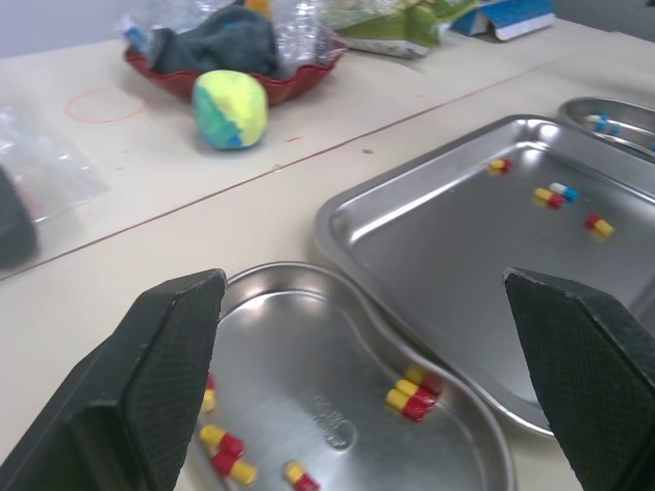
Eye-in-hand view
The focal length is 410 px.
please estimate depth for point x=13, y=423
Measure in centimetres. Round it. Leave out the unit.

19

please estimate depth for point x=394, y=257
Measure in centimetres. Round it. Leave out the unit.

29

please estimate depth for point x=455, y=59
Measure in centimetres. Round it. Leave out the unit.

58

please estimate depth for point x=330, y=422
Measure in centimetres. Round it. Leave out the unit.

20

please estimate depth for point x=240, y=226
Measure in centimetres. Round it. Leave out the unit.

30

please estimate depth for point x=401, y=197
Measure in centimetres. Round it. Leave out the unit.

32

